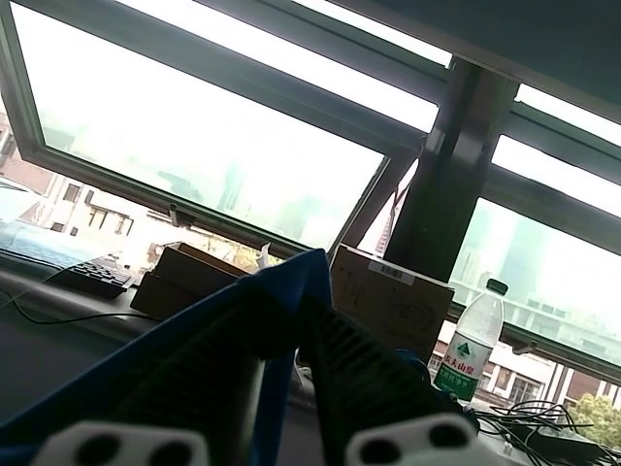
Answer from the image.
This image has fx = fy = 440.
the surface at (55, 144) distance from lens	100.6 centimetres
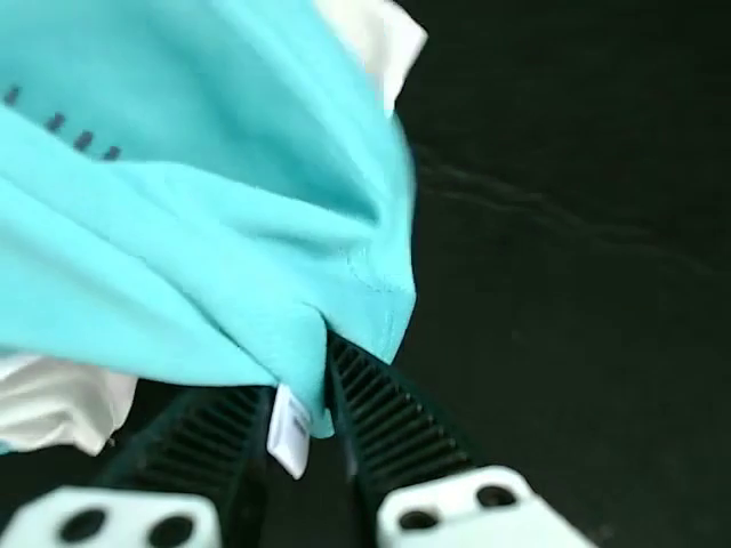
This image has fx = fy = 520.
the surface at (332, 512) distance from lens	22.0 centimetres
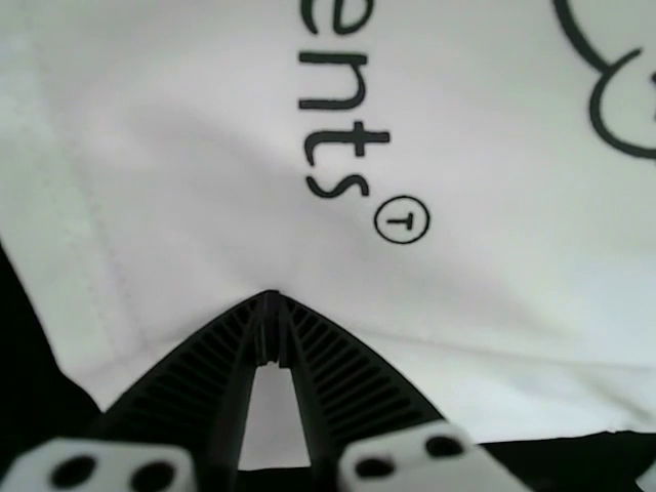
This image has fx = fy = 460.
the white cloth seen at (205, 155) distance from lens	13.4 centimetres
